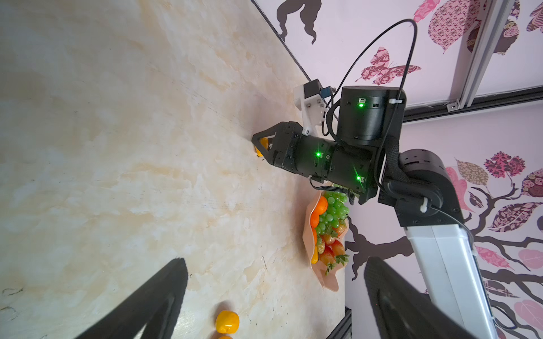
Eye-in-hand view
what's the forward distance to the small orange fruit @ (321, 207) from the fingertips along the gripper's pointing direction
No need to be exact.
0.29 metres
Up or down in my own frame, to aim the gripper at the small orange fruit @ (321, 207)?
down
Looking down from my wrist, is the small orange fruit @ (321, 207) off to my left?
no
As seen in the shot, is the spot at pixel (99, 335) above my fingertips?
no
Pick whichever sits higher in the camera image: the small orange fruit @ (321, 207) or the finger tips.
the small orange fruit @ (321, 207)
